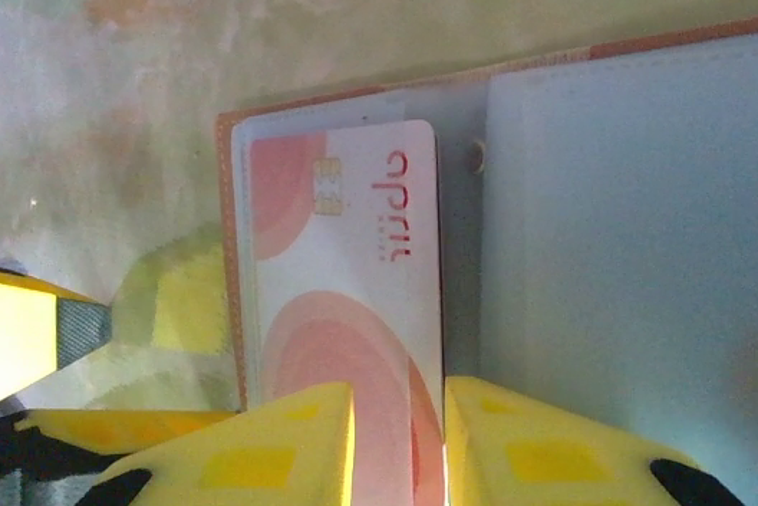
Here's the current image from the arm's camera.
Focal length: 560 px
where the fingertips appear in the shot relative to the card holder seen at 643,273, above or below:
below
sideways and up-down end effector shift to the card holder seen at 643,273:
right 3 centimetres, then up 3 centimetres
